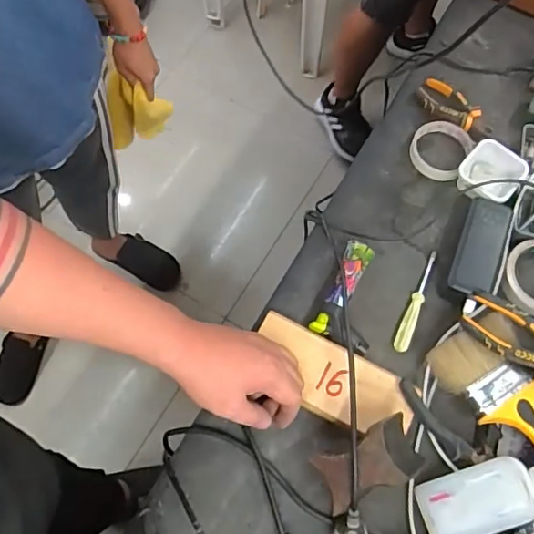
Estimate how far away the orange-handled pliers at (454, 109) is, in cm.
75.9
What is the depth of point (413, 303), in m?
0.644
